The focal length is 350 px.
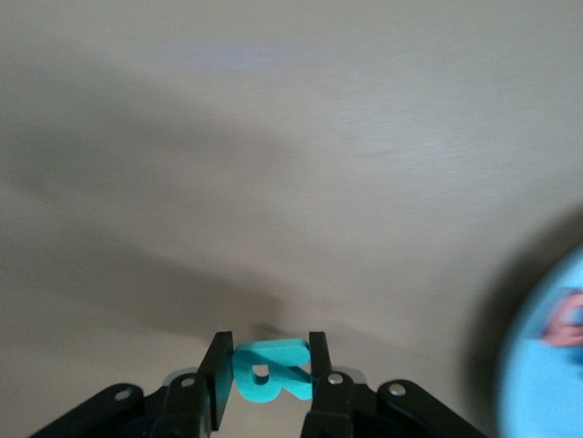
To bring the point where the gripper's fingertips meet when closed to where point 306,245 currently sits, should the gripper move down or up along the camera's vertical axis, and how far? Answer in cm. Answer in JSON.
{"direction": "up", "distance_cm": 4.8}

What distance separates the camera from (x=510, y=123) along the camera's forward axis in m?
0.17

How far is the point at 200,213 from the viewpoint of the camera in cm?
16.9

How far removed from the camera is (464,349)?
0.640ft

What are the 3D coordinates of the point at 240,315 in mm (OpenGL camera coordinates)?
(-28, -49, -182)

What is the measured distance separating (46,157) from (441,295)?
205 mm

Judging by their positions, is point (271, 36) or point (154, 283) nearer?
point (271, 36)

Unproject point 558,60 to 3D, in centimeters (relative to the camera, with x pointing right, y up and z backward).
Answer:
(12.5, 7.5, -16.4)

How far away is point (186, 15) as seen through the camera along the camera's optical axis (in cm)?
15.0

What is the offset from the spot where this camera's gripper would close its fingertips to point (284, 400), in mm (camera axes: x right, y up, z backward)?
(6, -40, -31)

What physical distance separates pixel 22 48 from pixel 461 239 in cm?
22.0

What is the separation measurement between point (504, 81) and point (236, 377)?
17.9 centimetres

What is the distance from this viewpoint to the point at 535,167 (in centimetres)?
17.5

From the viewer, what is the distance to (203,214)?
16.9cm

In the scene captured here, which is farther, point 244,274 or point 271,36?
point 244,274

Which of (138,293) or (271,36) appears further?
(138,293)

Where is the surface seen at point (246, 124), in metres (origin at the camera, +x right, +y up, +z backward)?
(-0.022, 0.044, -0.162)

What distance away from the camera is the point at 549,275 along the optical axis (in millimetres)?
188

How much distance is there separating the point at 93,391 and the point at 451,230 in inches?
8.11

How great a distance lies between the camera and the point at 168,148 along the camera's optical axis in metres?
0.16

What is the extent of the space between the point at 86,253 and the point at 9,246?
36mm

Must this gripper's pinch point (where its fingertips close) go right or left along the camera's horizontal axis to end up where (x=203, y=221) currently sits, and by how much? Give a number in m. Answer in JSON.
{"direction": "left", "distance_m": 0.033}

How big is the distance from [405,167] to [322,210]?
0.04 metres

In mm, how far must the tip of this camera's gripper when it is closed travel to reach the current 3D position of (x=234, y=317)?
29

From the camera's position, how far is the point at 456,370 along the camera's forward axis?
0.20m
